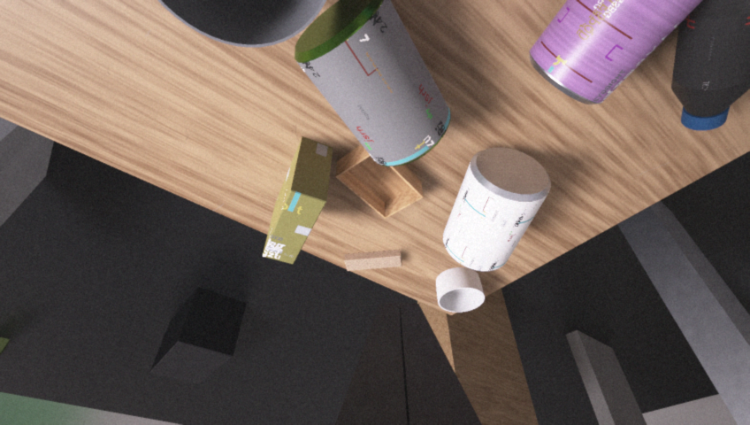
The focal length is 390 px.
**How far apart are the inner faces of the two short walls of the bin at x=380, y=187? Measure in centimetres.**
7.3

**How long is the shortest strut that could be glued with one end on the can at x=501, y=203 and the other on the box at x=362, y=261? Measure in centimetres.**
7.4

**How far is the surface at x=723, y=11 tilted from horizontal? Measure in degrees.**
37

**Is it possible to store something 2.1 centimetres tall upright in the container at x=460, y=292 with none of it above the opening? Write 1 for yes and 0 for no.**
1

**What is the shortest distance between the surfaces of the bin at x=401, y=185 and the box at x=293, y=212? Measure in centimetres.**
1.0

